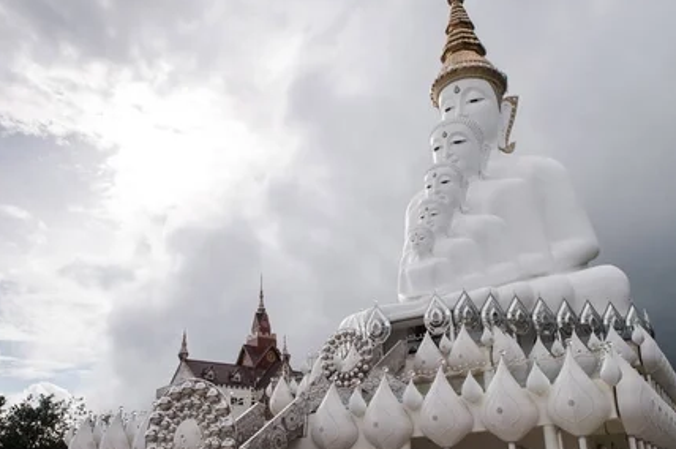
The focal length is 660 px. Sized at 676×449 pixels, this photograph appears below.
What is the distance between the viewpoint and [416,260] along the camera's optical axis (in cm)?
3135

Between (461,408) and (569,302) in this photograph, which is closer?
(461,408)

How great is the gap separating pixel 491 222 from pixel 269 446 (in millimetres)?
17324

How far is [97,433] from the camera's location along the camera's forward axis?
2202cm

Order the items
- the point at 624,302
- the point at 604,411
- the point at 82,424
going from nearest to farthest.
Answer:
the point at 604,411
the point at 82,424
the point at 624,302

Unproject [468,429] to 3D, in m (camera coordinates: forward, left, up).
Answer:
(17.58, -3.54, -5.55)

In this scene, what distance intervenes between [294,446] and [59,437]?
2452 centimetres

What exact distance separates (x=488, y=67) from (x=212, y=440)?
2702 centimetres

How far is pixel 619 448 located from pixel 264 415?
13.7 metres

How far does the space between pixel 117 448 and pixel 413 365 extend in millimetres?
10614

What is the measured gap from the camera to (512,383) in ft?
55.4

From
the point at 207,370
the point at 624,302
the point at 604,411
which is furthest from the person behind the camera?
the point at 207,370

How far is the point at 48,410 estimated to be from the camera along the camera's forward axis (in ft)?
126

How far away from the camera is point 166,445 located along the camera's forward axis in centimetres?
1643

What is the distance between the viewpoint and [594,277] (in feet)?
90.9

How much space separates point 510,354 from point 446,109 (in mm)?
17973

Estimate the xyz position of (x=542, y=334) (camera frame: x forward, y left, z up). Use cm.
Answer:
(2559, -802, -431)

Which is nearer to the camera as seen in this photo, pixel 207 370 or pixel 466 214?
pixel 466 214

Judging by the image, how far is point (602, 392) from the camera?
1668 centimetres

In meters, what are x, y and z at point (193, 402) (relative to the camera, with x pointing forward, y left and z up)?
(16.89, 3.75, -4.62)

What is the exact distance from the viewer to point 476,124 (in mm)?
35038

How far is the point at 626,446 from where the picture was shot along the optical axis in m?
25.1

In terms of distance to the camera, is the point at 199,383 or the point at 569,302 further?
the point at 569,302
